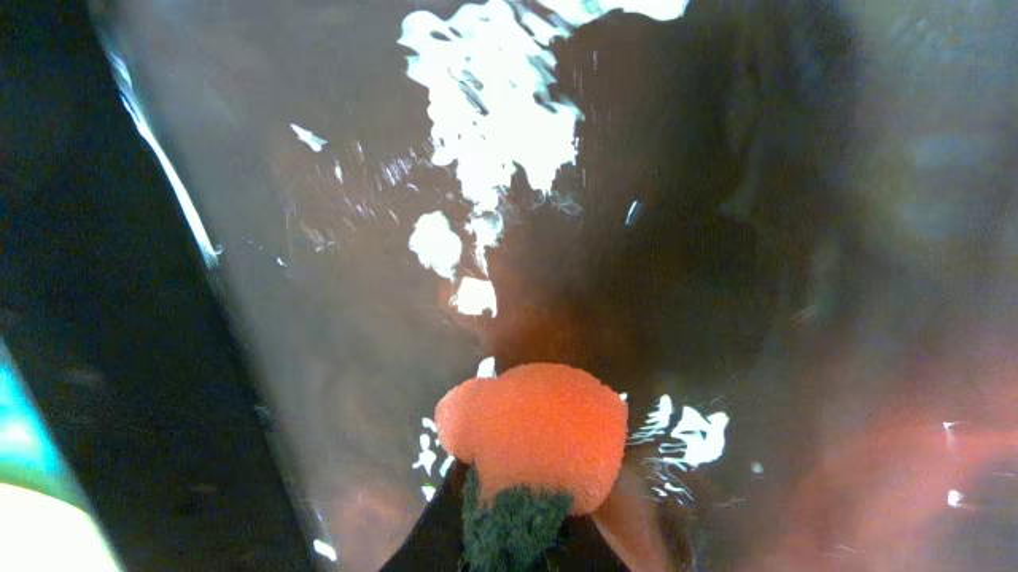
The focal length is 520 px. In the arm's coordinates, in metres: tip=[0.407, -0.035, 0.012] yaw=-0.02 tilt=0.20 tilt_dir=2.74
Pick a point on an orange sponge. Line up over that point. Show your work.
Orange sponge: pixel (560, 452)
Going straight down, the gripper lands at: (515, 432)
Error right in the picture ≈ 0.012 m
Error up in the picture ≈ 0.016 m (measured parallel to the ground, though from here the point appears below the landing spot)
Picture right, in the arm's axes = (cos(yaw), sin(yaw)) = (cos(-0.02), sin(-0.02)) = (1.000, -0.020)
Picture up, in the arm's axes = (-sin(yaw), cos(yaw)) = (0.020, 1.000)
Move = error right × picture right + error up × picture up = 0.012 × (1.000, -0.020) + 0.016 × (0.020, 1.000) = (0.012, 0.016) m
Target = tip + move = (0.407, -0.035) + (0.012, 0.016) = (0.419, -0.019) m
Length of the move = √(0.012² + 0.016²) = 0.02000 m
Already lined up (within 0.02 m)? 0.02000 ≥ 0.02, so no
